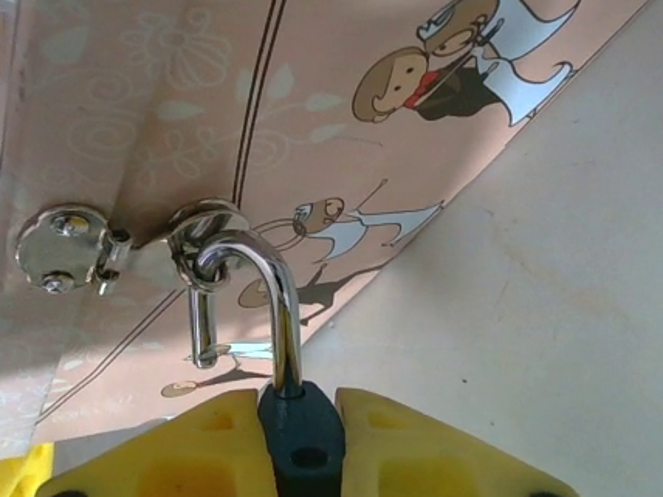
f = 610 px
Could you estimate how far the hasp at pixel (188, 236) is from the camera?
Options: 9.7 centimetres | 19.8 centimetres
9.7 centimetres
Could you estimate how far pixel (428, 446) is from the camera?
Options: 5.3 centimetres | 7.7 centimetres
7.7 centimetres
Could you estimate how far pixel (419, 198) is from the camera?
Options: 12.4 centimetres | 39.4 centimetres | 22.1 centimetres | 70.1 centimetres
12.4 centimetres
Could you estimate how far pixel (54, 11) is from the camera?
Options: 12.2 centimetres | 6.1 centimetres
6.1 centimetres
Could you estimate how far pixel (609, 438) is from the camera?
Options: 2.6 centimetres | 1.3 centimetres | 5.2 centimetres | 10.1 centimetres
10.1 centimetres
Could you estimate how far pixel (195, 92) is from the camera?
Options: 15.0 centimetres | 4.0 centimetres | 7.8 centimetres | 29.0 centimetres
7.8 centimetres
